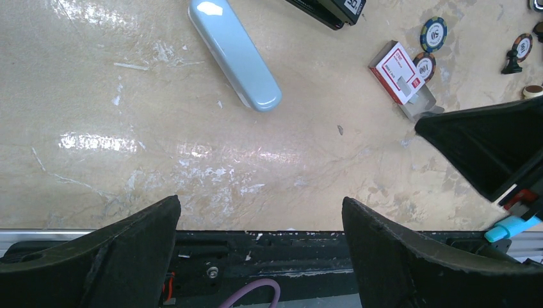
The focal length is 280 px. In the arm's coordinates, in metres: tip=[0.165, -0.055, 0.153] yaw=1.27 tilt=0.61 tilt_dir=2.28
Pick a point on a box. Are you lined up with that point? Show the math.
Box: pixel (392, 67)
Going straight down, the gripper lands at: (215, 135)
Error right in the picture ≈ 0.198 m
Error up in the picture ≈ 0.068 m
Picture right, in the arm's axes = (cos(yaw), sin(yaw)) = (cos(1.27), sin(1.27)) = (0.296, 0.955)
Picture up, in the arm's axes = (-sin(yaw), cos(yaw)) = (-0.955, 0.296)
Move = error right × picture right + error up × picture up = 0.198 × (0.296, 0.955) + 0.068 × (-0.955, 0.296) = (-0.006, 0.209) m
Target = tip + move = (0.165, -0.055) + (-0.006, 0.209) = (0.159, 0.154) m
Length of the move = √((-0.006)² + 0.209²) = 0.209 m
Lined up (within 0.02 m)? 0.209 ≥ 0.02, so no
